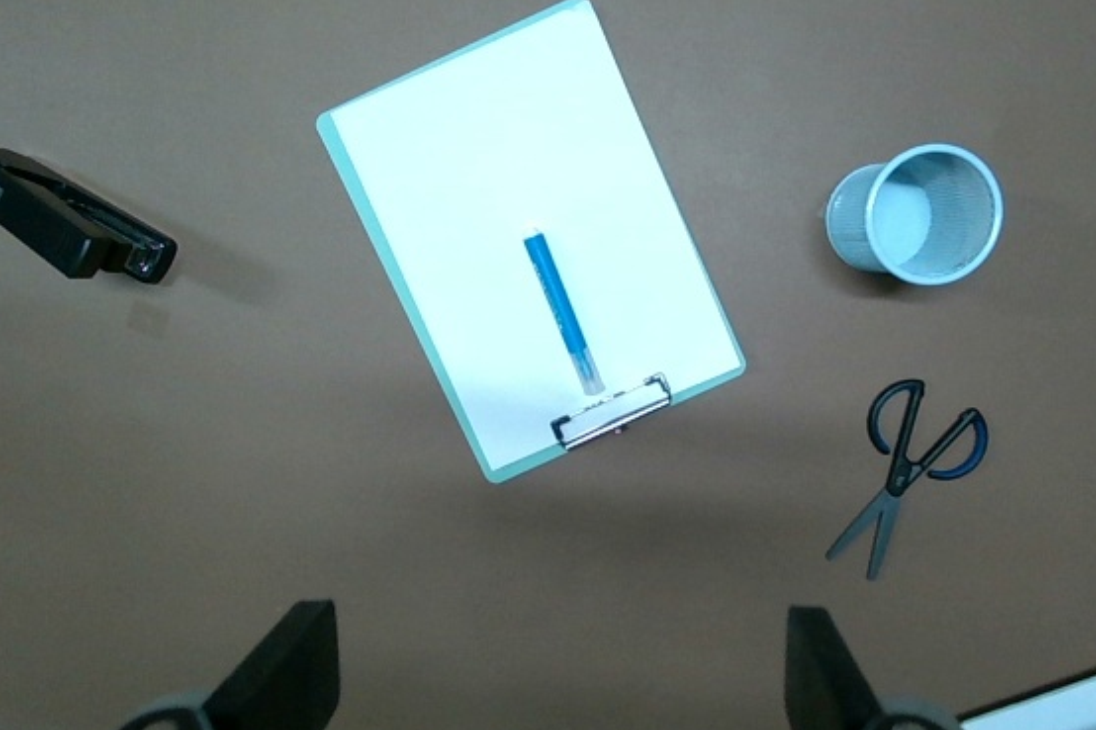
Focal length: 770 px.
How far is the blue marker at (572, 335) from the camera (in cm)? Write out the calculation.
Real span ≈ 12.8 cm
Edges: (532, 236), (595, 392)
Apparent span = sqrt((595 - 532)^2 + (392 - 236)^2) = 168 px
Distance = focal length * real span / apparent span = 770 * 12.8 / 168 = 58.7 cm
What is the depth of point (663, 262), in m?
0.583
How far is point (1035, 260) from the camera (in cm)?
58.9
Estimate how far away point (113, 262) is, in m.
0.532
